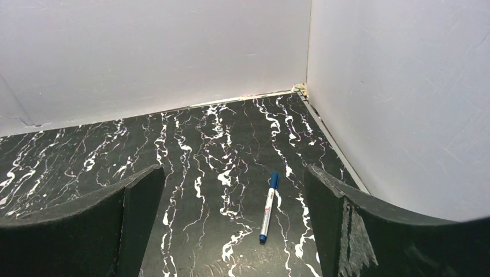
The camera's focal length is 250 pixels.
Measured only along the gripper's pointing direction, how far away from the fingertips is the small blue cap at [274, 178] (inches)? Number only.
6.5
How far do I need to slide sideways to line up with the small blue cap at [274, 178] (inches)?
2.5 right
